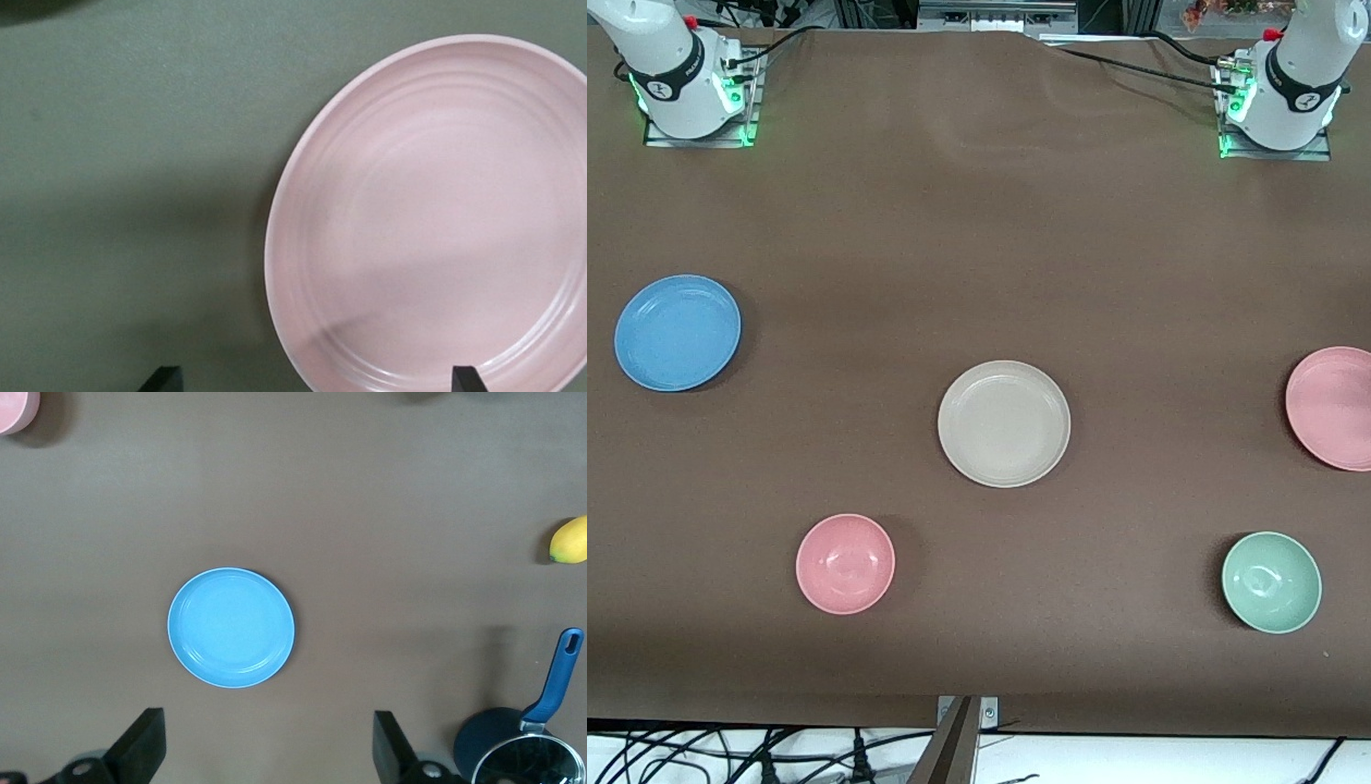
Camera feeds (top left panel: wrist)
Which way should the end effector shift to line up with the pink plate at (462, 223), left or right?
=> Right.
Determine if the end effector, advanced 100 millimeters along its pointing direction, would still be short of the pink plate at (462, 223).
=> Nope.
